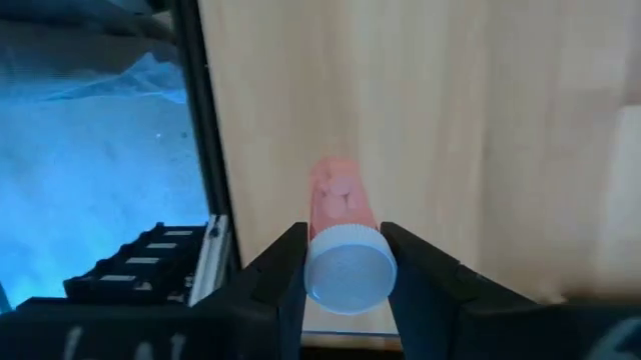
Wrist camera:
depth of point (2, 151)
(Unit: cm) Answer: 134.0 centimetres
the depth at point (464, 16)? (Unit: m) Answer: 0.203 metres
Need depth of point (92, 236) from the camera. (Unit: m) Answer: 1.392 metres
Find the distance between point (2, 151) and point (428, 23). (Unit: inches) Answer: 70.8 inches
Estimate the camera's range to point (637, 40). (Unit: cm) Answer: 22.4 centimetres
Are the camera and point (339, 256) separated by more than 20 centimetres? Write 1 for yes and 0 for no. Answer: 0
